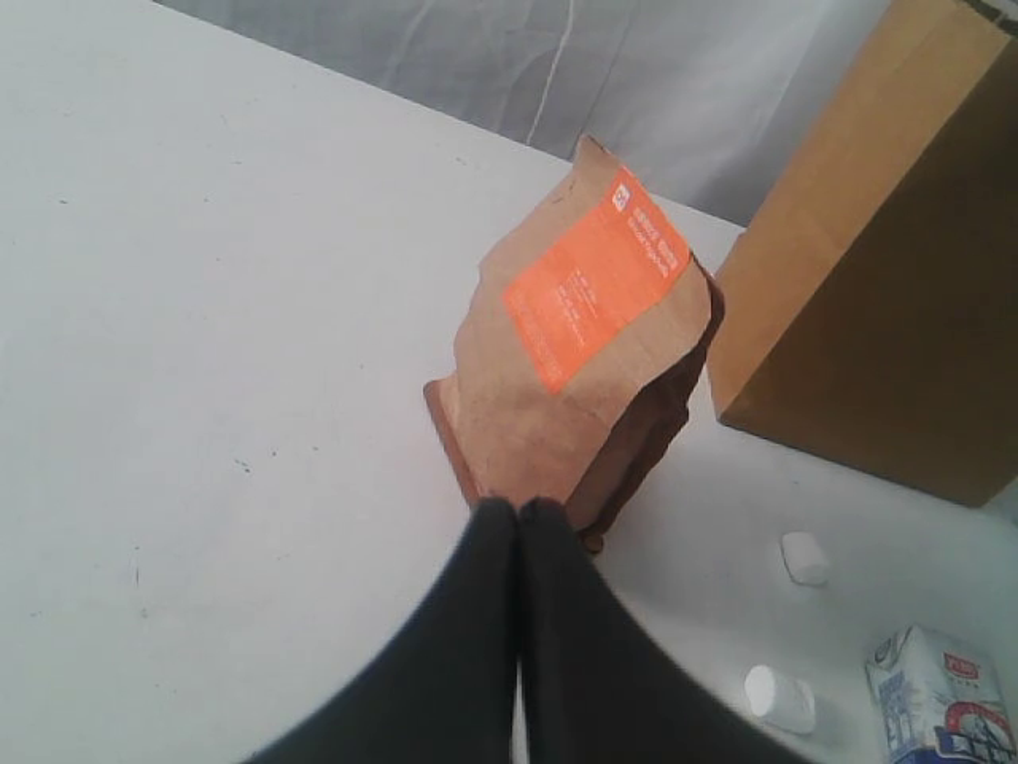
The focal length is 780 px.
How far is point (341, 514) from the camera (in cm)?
36.9
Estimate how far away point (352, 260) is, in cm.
52.0
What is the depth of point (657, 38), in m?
0.783
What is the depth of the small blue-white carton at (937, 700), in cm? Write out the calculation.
Physical span ≈ 5.9 cm
Edge pixels: (881, 714), (1000, 686)
Span in pixels = √((1000 − 881)² + (714 − 686)²) = 122 px
Depth = focal length × physical span / span in pixels = 780 × 5.9 / 122 = 37.7 cm
